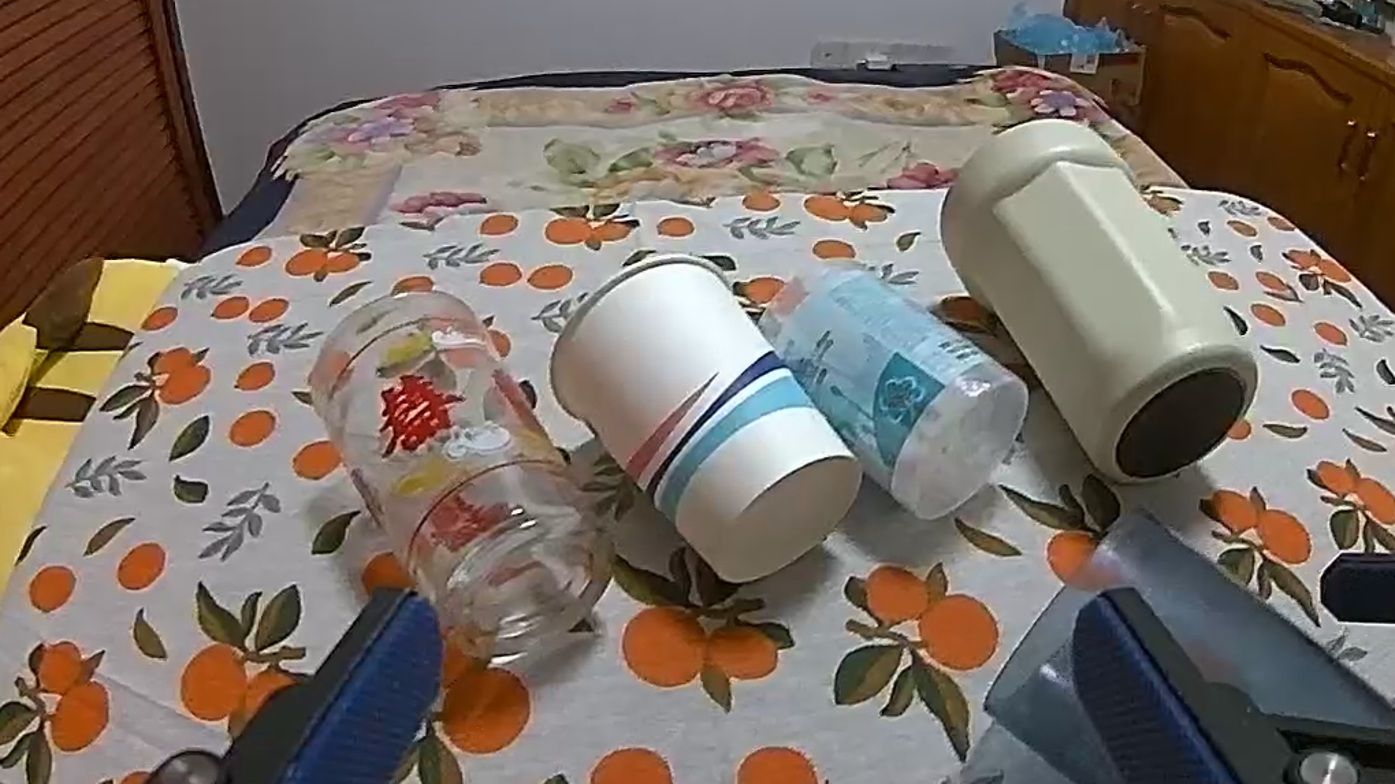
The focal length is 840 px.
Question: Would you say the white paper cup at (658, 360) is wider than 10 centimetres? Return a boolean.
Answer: False

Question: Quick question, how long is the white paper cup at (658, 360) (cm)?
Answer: 10.1 centimetres.

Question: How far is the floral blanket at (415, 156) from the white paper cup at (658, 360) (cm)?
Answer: 101.3 centimetres.

